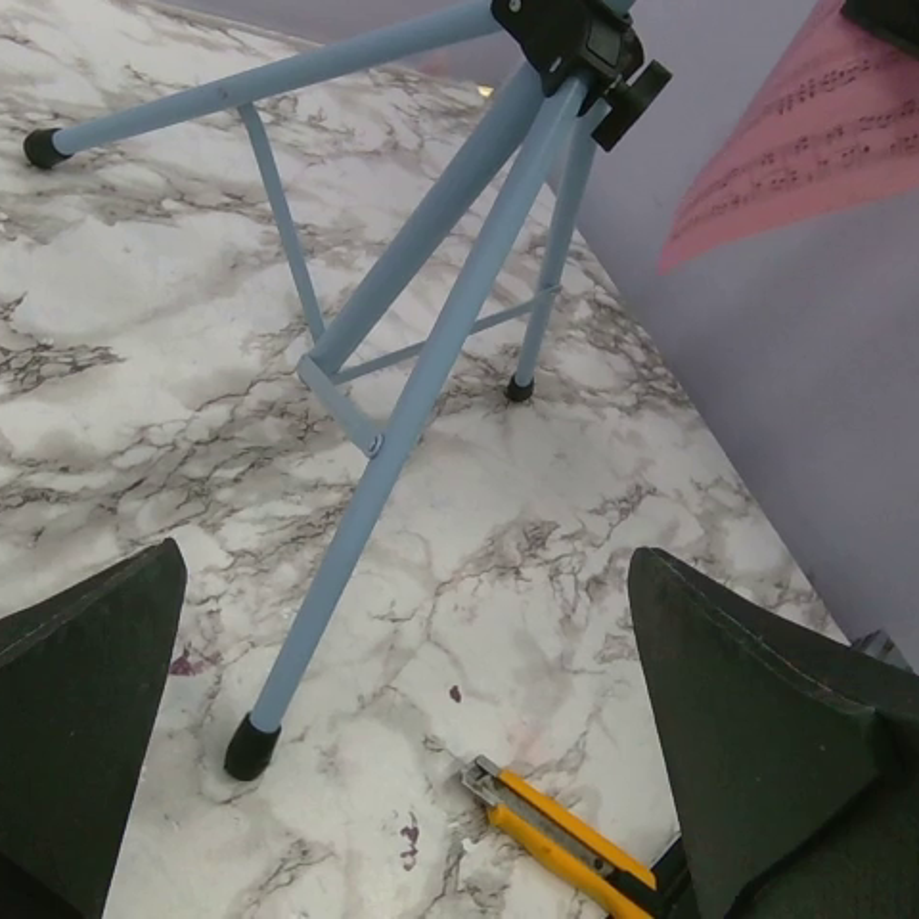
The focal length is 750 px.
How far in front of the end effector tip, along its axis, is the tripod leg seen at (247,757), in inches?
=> 1.1 inches
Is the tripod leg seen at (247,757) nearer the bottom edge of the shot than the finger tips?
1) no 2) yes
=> 2)
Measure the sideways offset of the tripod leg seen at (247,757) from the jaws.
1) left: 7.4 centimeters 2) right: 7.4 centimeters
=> 1)
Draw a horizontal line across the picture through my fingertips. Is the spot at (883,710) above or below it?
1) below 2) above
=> 1)
